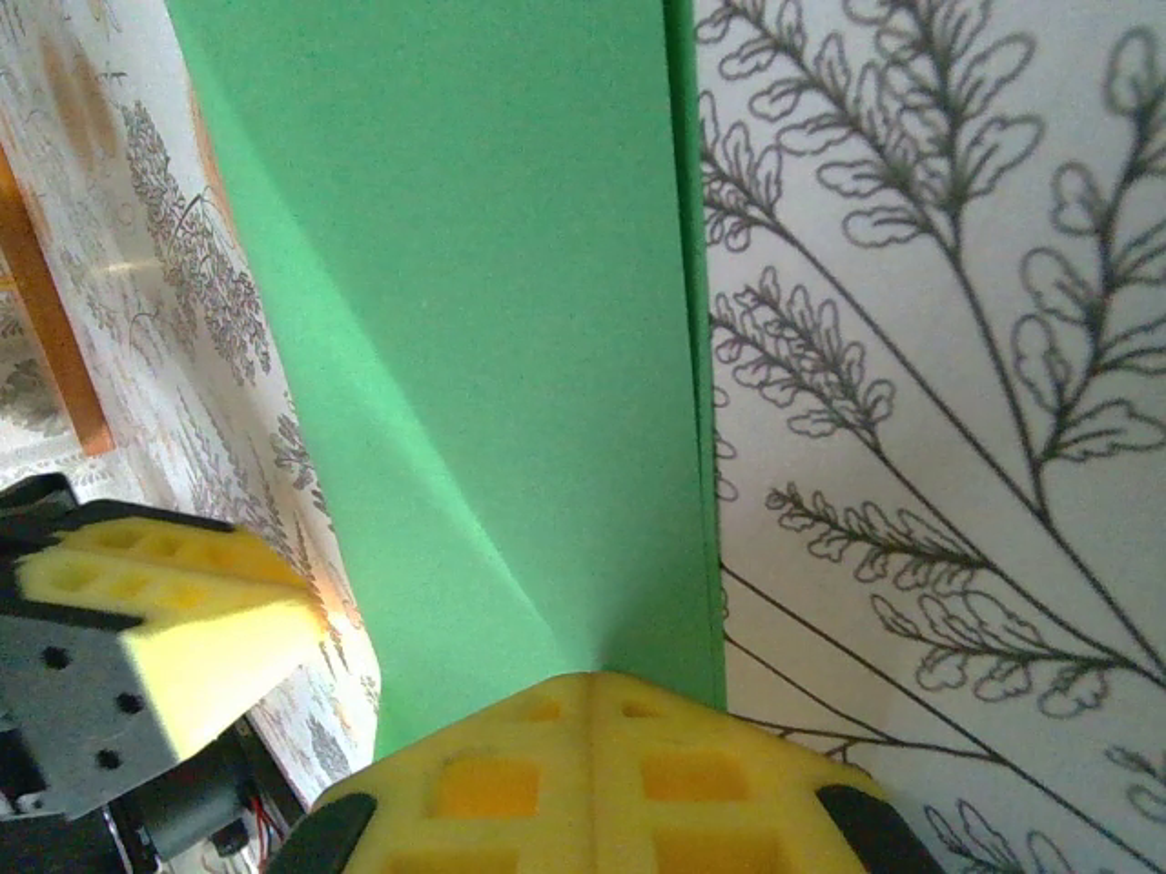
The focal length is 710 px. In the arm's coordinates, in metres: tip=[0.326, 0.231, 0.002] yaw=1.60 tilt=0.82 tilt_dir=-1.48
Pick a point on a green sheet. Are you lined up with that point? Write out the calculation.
Green sheet: at (450, 172)
Spot straight below the gripper: (603, 702)
Offset right in the picture ≈ -0.022 m
Offset up in the picture ≈ 0.066 m
Picture right, in the arm's axes = (cos(yaw), sin(yaw)) = (cos(1.60), sin(1.60)) = (-0.029, 1.000)
Picture up, in the arm's axes = (-sin(yaw), cos(yaw)) = (-1.000, -0.029)
Move = offset right × picture right + offset up × picture up = -0.022 × (-0.029, 1.000) + 0.066 × (-1.000, -0.029) = (-0.065, -0.024) m
Goal = tip + move = (0.326, 0.231) + (-0.065, -0.024) = (0.261, 0.207) m
Length of the move = √((-0.065)² + (-0.024)²) = 0.069 m
Lined up (within 0.02 m)? 0.069 ≥ 0.02, so no
